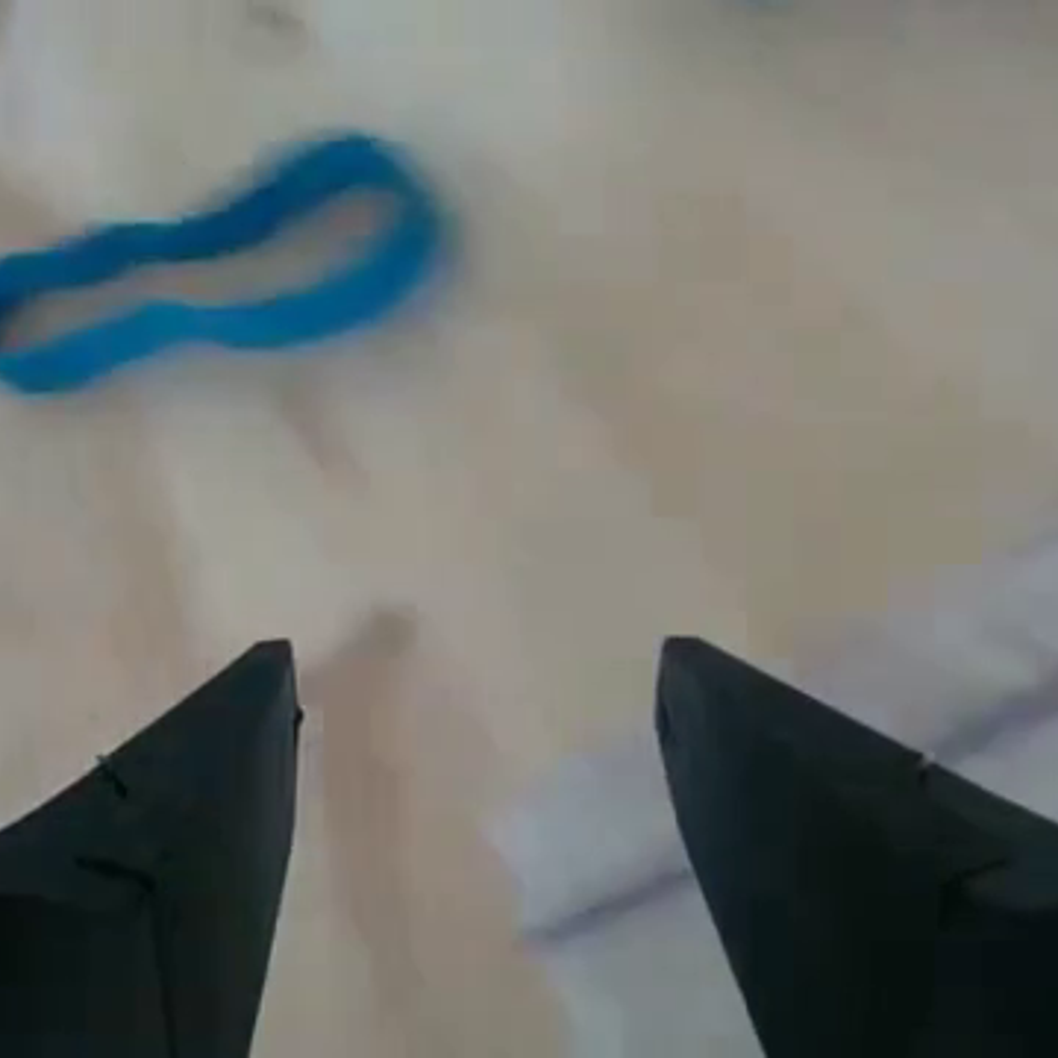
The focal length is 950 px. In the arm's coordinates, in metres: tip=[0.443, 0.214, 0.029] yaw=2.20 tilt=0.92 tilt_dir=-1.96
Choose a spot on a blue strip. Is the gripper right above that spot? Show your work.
Blue strip: pixel (336, 166)
Spot straight below the gripper: (642, 742)
Gap right in the image ≈ -0.059 m
Gap up in the image ≈ 0.136 m
Image right, in the arm's axes = (cos(yaw), sin(yaw)) = (cos(2.20), sin(2.20)) = (-0.589, 0.808)
Image up, in the arm's axes = (-sin(yaw), cos(yaw)) = (-0.808, -0.589)
Move = gap right * image right + gap up * image up = -0.059 * (-0.589, 0.808) + 0.136 * (-0.808, -0.589) = (-0.075, -0.128) m
Goal = tip + move = (0.443, 0.214) + (-0.075, -0.128) = (0.368, 0.086) m
Distance to move = sqrt((-0.075)^2 + (-0.128)^2) = 0.148 m
Lined up (within 0.02 m)? 0.148 >= 0.02, so no
